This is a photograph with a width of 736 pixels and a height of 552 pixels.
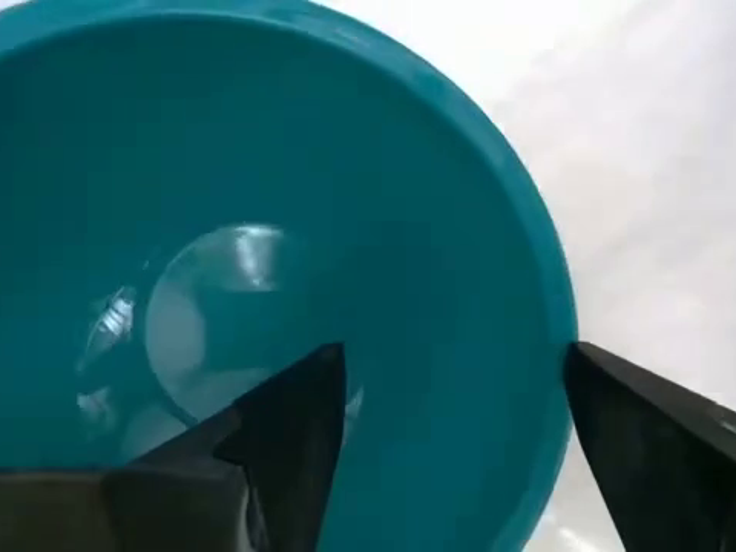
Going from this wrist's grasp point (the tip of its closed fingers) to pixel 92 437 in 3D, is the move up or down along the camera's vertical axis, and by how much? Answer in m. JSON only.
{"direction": "down", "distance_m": 0.025}

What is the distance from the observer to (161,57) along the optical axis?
0.343 ft

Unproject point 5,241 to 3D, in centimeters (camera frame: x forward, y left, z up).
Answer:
(12.6, 8.6, 0.8)

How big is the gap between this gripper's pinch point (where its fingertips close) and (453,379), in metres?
0.030

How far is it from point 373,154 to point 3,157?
3.17 inches

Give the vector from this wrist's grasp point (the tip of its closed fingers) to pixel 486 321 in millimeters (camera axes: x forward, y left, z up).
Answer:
(19, -11, 8)

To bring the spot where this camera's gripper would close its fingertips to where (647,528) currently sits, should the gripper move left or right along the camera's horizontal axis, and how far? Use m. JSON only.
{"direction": "right", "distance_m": 0.024}

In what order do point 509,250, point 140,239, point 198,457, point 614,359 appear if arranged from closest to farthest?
point 198,457 → point 614,359 → point 509,250 → point 140,239

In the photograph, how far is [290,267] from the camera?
0.157m

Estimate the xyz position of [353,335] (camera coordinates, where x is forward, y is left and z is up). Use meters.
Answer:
(0.158, 0.004, -0.019)

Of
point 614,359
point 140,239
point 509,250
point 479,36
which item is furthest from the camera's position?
point 479,36

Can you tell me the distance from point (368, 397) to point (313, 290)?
3.8 centimetres

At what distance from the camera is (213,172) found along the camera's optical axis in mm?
140

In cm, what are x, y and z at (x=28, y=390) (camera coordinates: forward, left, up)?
(13.8, 8.9, -3.0)

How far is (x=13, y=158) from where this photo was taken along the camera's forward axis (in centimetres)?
11.4

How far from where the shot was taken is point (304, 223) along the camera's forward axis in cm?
15.3

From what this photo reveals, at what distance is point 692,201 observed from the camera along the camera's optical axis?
19.1 centimetres

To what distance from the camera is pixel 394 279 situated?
0.480 ft

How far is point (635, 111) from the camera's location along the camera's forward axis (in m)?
0.188

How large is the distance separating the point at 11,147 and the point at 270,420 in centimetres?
8.8

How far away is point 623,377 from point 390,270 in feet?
0.254

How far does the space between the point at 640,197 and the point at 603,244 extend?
0.025 m

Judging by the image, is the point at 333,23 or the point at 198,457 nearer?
the point at 198,457

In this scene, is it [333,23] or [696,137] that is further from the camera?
[696,137]

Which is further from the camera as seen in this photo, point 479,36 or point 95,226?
point 479,36

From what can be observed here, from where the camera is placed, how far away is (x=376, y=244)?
0.146 metres
